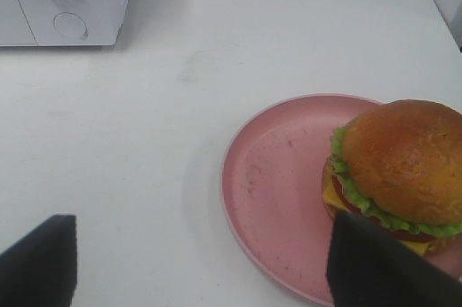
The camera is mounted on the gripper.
| the burger at pixel (407,175) distance along gripper axis | 0.176 meters. |
| the burger at pixel (407,175) lateral side | Right. |
| tool tip to the pink plate at pixel (274,184) along axis | 0.257 meters. |
| the pink plate at pixel (274,184) lateral offset from jaws | Right: 0.070 meters. |
